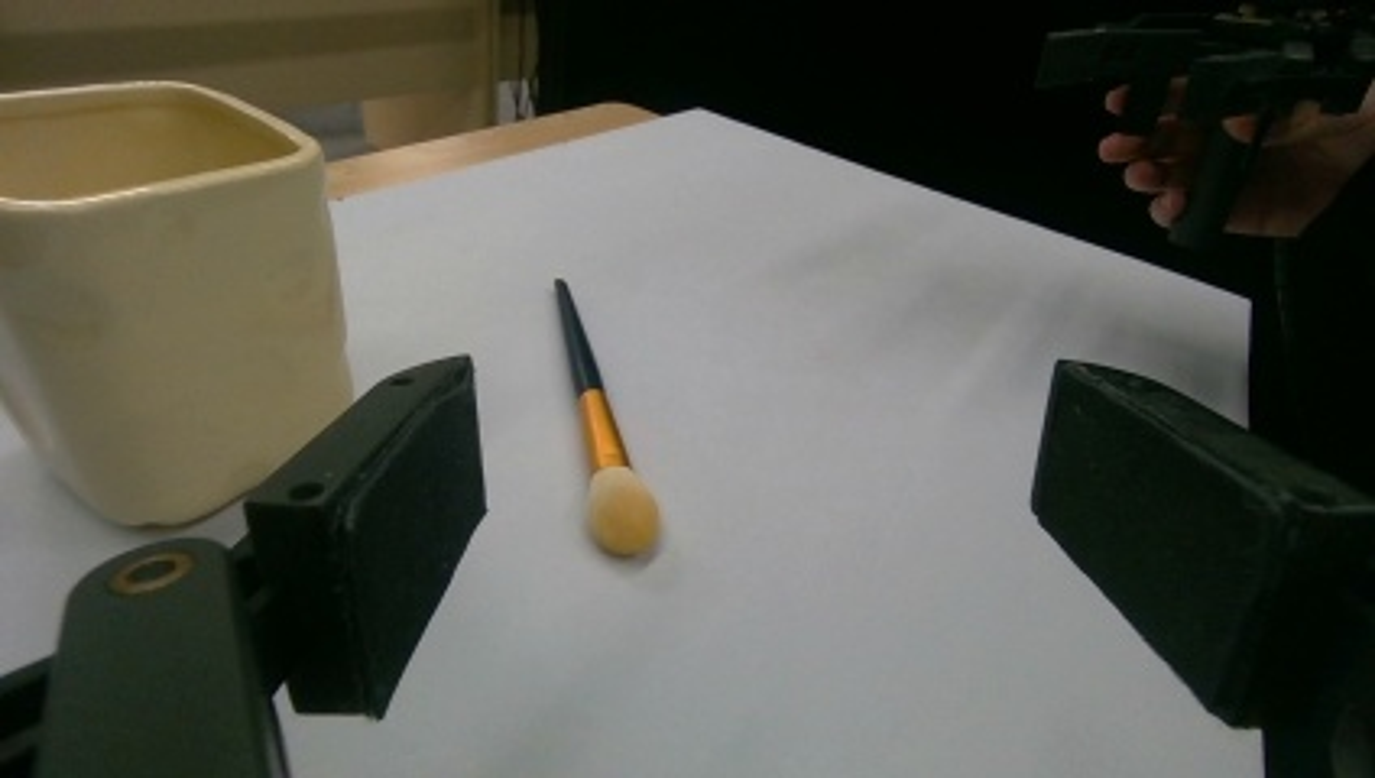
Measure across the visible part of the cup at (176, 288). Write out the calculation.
Real size ~ 14.1 cm
Edge pixels: (176, 82), (176, 523)
Apparent size = 523 - 82 = 441 px
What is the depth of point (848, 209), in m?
0.545
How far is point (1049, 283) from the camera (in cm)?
49.0
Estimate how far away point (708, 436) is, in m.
0.304
